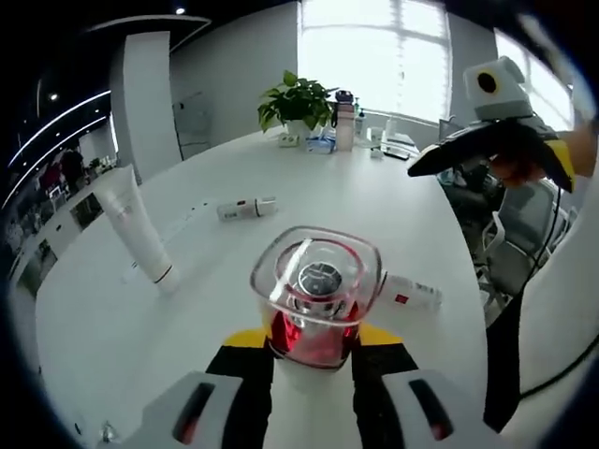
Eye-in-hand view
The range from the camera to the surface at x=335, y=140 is 75 centimeters.
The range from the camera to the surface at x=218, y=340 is 19 centimeters.
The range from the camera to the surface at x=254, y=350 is 8 centimeters.
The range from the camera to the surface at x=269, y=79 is 180 centimeters.
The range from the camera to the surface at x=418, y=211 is 39 centimeters.
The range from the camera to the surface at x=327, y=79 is 170 centimeters.
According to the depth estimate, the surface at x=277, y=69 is 170 centimeters from the camera.
